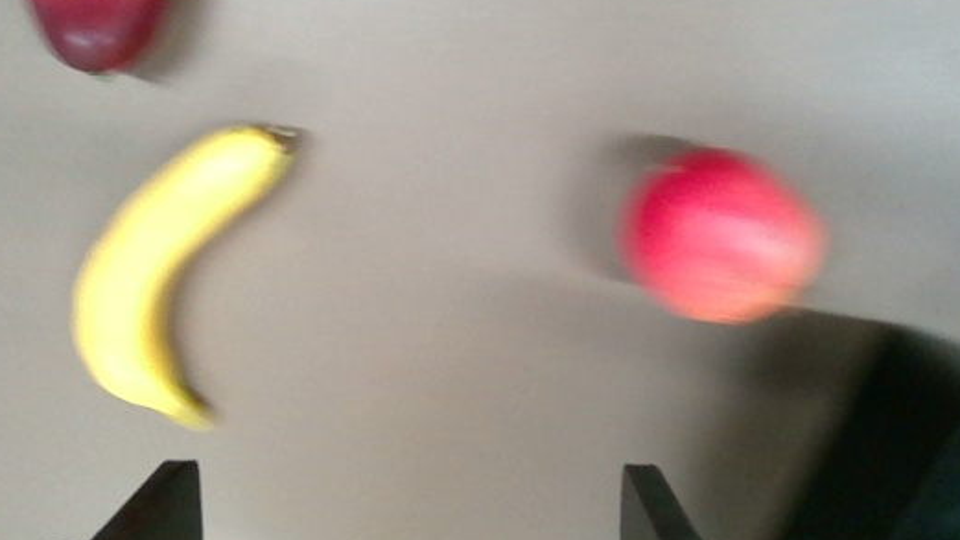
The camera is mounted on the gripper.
The lateral move that lines the hand up with the banana seen at column 161, row 273 is 15 cm to the left.
In the tool frame, the up-or-down offset from the tool line to the banana seen at column 161, row 273 is 2 cm up.
Along the gripper's pointing direction, the banana seen at column 161, row 273 lies ahead of the fingertips by 22 cm.
